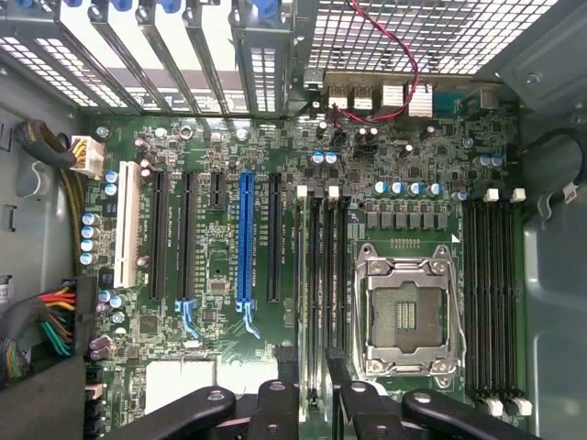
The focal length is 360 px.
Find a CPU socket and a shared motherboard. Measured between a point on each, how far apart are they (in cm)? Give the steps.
CPU socket: pixel (408, 334), depth ≈ 25.9 cm
Shared motherboard: pixel (245, 238), depth ≈ 25.7 cm
Offset in the image plane ≈ 13.6 cm
Depth offset = 25.9 - 25.7 = 0.2 cm
Distance = √(offset in the image plane² + depth offset²) = √(13.6² + 0.2²) = 13.6 cm
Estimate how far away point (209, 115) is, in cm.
26.4
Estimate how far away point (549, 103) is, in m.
0.218
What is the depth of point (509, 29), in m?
0.190
